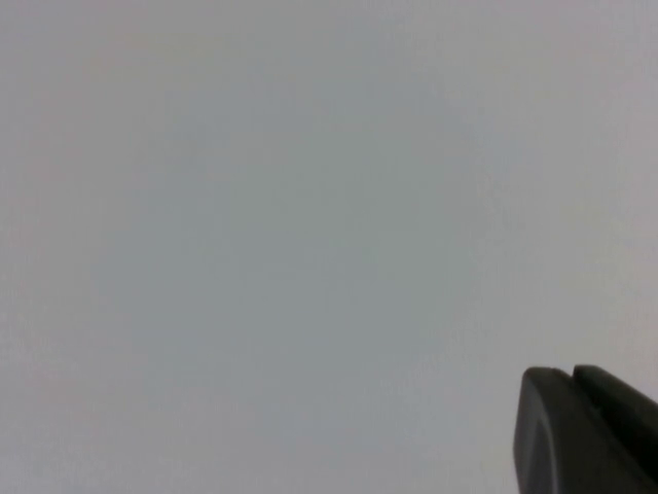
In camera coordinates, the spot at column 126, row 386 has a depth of 53.3 centimeters.
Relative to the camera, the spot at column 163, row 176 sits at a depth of 51.6 centimeters.
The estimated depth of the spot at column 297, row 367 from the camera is 54.1 centimeters.
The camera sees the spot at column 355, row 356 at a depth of 54.5 centimeters.
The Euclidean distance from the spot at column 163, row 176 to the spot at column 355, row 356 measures 22.4 centimeters.
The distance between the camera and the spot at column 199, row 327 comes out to 53.1 centimeters.
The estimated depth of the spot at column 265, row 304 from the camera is 53.2 centimeters.
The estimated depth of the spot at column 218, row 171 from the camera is 51.7 centimeters.
